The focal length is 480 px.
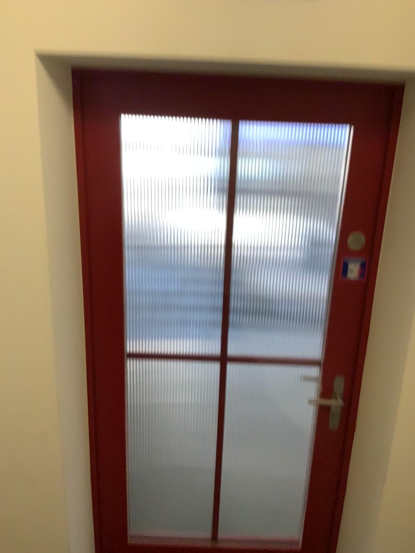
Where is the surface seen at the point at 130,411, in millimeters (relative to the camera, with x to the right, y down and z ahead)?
(-534, 936, 3344)

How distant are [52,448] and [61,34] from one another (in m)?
1.19

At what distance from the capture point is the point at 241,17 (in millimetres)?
1136

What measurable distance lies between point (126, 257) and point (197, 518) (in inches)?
62.1

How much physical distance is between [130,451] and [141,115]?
7.20 feet

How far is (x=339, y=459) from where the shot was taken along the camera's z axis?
1932mm

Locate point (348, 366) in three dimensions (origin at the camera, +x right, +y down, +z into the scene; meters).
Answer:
(0.53, 0.34, 1.80)

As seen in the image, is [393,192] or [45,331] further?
[393,192]

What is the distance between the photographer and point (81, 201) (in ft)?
5.28

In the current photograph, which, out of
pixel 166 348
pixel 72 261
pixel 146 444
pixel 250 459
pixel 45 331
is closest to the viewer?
pixel 45 331

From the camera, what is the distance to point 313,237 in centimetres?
259

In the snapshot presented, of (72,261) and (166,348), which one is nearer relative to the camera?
(72,261)

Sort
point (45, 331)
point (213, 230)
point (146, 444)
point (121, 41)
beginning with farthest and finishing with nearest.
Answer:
point (146, 444) → point (213, 230) → point (45, 331) → point (121, 41)

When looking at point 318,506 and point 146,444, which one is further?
point 146,444

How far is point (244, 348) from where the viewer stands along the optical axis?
9.28 feet

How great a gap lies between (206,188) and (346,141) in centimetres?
49

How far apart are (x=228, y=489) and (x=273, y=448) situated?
0.37 m

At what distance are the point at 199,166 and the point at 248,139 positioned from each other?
7.3 inches

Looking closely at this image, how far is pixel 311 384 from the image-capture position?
6.30 feet

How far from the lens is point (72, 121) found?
1.51 m

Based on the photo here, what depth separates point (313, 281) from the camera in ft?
9.63

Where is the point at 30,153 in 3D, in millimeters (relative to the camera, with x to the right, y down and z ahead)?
(-455, -318, 1232)

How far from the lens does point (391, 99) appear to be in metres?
1.49
